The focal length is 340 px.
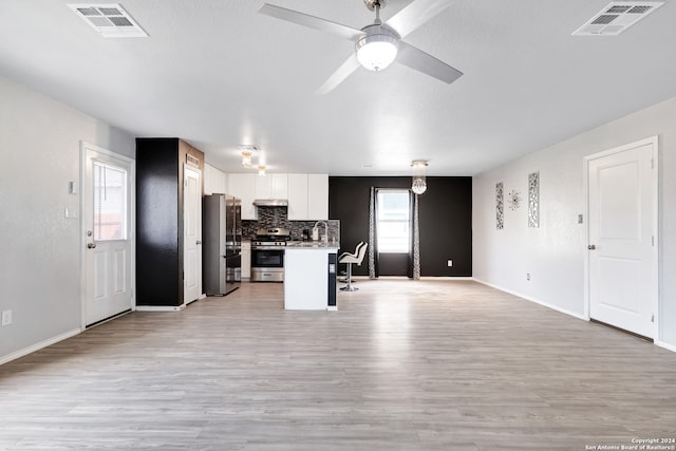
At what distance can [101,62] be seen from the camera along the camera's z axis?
8.25ft

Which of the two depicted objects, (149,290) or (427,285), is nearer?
(149,290)

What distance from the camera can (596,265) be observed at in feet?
13.8

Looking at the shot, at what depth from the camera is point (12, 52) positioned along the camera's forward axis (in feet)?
7.75

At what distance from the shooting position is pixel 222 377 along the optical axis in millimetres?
2545

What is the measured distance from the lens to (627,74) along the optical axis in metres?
2.68

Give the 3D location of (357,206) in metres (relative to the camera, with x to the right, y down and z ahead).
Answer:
(0.46, -0.45, 8.00)

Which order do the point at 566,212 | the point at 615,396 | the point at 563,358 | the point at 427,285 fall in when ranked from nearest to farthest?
1. the point at 615,396
2. the point at 563,358
3. the point at 566,212
4. the point at 427,285

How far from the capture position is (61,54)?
2396 mm

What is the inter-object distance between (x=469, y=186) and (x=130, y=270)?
7075 millimetres

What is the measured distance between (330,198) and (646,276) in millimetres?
5814

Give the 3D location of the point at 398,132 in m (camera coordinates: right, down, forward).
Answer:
(0.78, -1.20, 4.33)

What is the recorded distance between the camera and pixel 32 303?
3.06 metres

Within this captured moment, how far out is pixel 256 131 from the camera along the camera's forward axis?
430cm

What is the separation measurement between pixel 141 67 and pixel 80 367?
8.01 feet

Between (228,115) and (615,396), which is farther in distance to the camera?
(228,115)

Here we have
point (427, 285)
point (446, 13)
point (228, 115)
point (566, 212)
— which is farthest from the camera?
point (427, 285)

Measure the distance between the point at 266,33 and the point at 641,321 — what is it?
4.53 m

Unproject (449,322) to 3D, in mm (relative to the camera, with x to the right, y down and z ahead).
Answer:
(1373, 1197, 4141)

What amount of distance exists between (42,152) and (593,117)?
5.70 m

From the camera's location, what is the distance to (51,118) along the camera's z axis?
3277 mm

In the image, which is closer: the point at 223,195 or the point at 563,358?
the point at 563,358

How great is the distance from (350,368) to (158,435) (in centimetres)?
141
